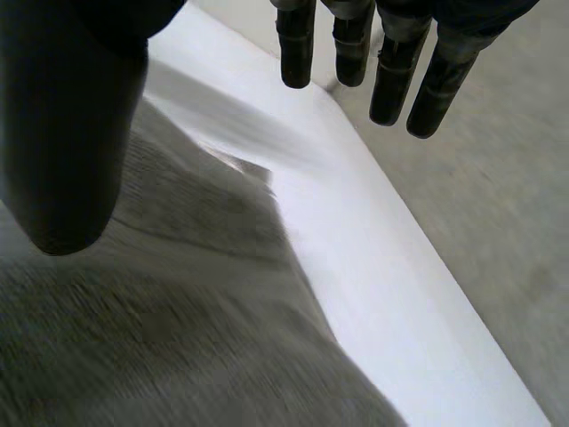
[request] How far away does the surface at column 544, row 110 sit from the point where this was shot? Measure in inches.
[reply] 22.1 in
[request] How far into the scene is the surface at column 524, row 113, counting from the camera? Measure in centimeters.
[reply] 58.1 cm
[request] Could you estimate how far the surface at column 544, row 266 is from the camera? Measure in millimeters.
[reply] 531 mm
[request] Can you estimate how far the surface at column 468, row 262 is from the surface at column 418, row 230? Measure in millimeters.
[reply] 99 mm
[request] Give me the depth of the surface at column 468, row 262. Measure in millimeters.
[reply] 605 mm
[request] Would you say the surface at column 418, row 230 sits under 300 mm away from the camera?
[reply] No
